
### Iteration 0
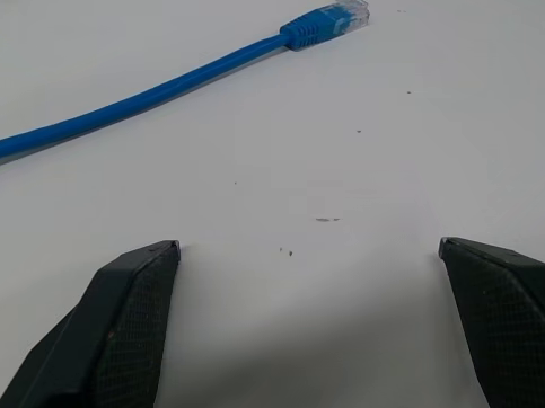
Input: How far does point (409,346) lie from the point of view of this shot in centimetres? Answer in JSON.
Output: {"answer_cm": 9.5}
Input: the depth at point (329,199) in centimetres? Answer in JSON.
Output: {"answer_cm": 11.8}
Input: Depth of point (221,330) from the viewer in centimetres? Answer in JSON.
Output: {"answer_cm": 9.3}

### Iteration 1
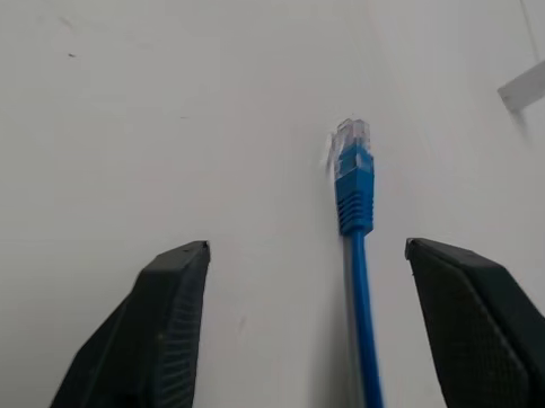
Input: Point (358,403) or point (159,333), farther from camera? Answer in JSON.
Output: {"answer": "point (358,403)"}

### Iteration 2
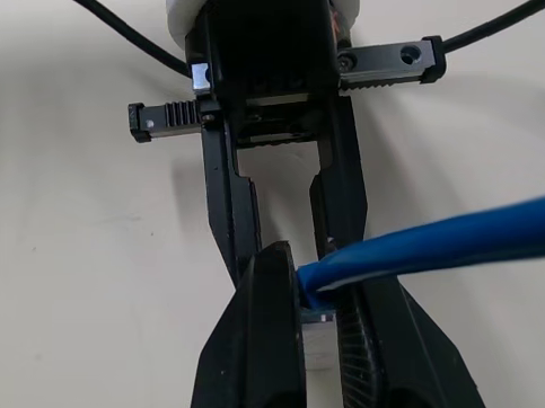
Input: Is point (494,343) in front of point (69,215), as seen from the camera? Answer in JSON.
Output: {"answer": true}
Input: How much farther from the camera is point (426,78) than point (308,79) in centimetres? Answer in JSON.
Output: {"answer_cm": 2.1}
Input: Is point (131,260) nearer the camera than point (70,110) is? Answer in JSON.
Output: {"answer": true}
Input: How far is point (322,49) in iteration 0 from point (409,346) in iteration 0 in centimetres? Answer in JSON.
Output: {"answer_cm": 11.3}
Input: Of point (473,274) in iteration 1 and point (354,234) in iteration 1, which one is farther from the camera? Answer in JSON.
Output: {"answer": "point (354,234) in iteration 1"}
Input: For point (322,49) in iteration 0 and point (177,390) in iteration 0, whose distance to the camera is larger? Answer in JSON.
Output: {"answer": "point (322,49) in iteration 0"}
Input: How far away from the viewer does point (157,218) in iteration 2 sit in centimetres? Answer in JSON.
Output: {"answer_cm": 19.0}
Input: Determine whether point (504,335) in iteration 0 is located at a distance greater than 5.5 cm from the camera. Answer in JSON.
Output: {"answer": true}
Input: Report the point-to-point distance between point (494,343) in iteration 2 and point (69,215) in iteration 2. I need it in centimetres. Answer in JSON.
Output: {"answer_cm": 18.0}
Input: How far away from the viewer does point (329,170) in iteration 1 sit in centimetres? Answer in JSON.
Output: {"answer_cm": 15.6}
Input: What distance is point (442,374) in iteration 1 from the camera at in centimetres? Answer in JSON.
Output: {"answer_cm": 8.5}
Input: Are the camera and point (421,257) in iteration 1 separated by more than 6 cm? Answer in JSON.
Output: {"answer": true}
